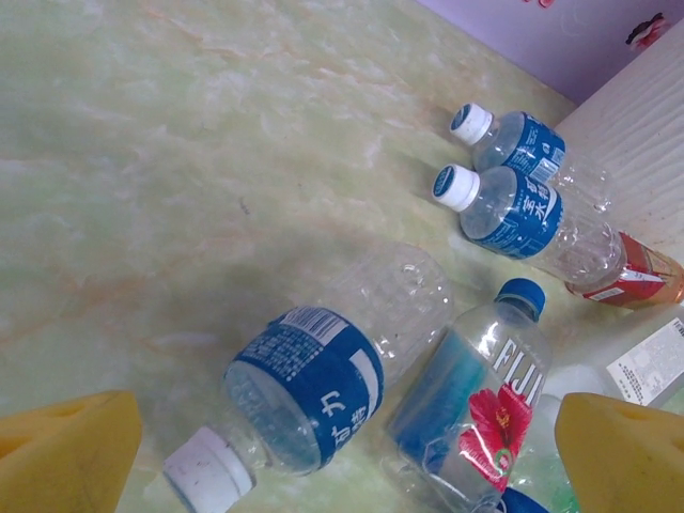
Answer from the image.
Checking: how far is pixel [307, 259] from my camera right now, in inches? 10.4 inches.
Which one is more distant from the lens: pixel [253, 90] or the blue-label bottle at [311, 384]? Pixel [253, 90].
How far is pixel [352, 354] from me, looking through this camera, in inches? 7.1 inches.
